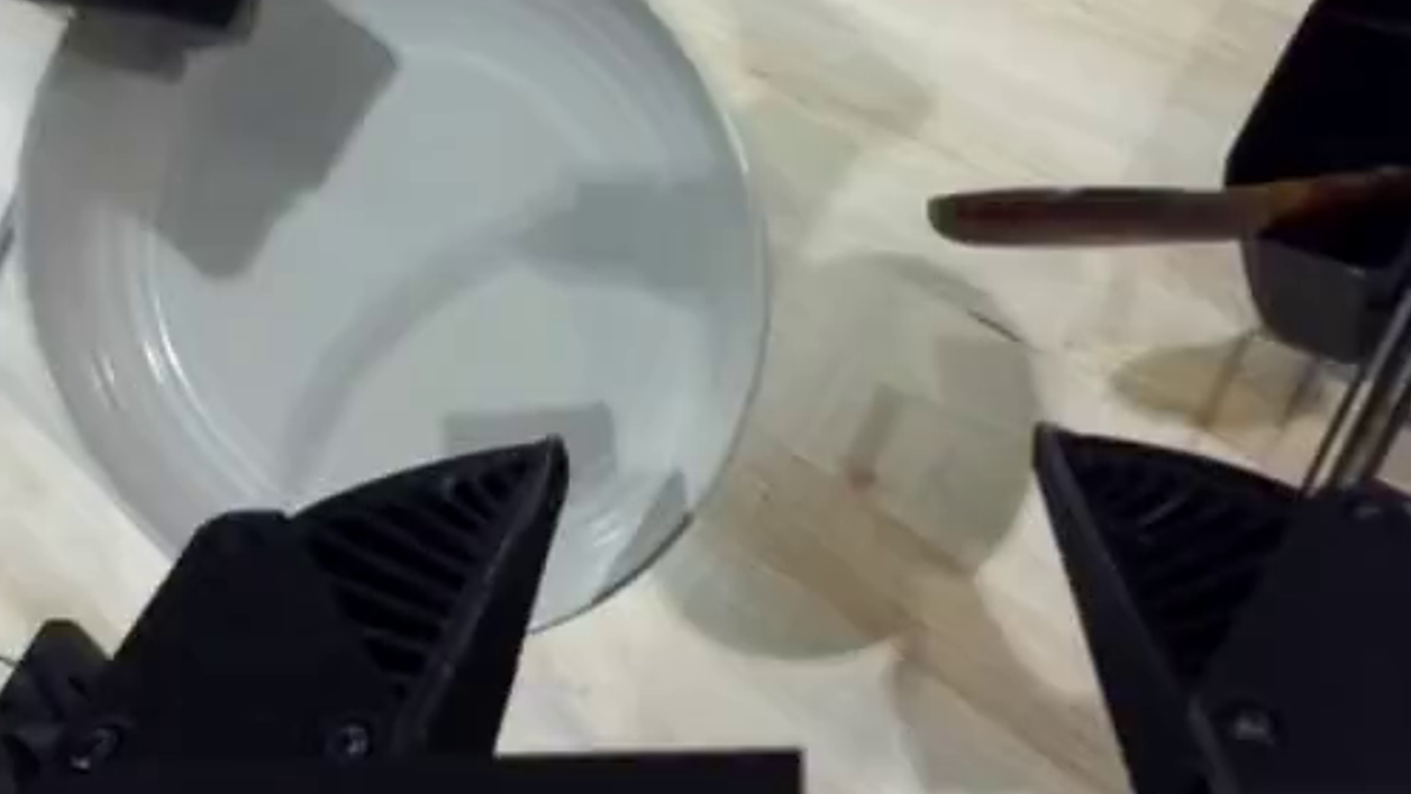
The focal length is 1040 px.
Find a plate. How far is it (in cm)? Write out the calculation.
Location: (396, 251)
Endpoints: (24, 158), (766, 308)
Size in the image = √((766 − 24)² + (308 − 158)²) = 757 px
Physical size ≈ 17.7 cm
Distance = focal length × physical size ÷ size in the image = 1040 × 17.7 ÷ 757 = 24.3 cm
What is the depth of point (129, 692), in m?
0.121
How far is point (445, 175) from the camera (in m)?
0.248
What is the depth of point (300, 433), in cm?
26.3
